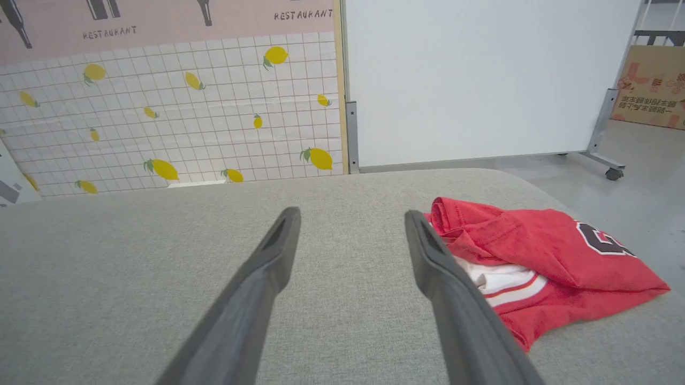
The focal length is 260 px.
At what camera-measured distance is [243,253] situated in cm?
30.2

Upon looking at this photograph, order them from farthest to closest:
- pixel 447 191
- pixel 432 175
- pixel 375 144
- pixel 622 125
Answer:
1. pixel 622 125
2. pixel 375 144
3. pixel 432 175
4. pixel 447 191

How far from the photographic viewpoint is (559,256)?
0.248m

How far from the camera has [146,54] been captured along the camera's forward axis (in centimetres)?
79.8

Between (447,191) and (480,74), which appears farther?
(480,74)

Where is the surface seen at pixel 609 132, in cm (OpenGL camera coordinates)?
(165.0, 36.6, -157.6)

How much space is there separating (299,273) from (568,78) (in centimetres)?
134.8

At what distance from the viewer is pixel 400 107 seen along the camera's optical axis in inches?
42.52

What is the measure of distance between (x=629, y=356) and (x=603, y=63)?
4.384 ft

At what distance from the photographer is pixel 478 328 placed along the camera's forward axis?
0.198 feet

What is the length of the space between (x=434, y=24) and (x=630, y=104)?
5.649 ft

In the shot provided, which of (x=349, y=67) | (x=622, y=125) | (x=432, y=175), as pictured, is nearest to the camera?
(x=432, y=175)

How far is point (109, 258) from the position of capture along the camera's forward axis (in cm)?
30.5

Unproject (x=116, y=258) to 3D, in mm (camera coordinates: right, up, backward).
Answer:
(-267, -80, -304)

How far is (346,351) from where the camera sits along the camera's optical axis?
204 mm

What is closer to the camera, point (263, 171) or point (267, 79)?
point (267, 79)

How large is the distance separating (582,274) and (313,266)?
0.828 ft

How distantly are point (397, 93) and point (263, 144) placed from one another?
56.0cm

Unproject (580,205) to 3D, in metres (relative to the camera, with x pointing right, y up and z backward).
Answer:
(0.894, -0.054, -0.971)

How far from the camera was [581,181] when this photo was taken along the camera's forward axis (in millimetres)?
1120

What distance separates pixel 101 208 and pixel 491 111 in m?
1.278

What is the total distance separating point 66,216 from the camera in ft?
1.340

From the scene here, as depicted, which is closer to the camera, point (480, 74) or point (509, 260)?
point (509, 260)
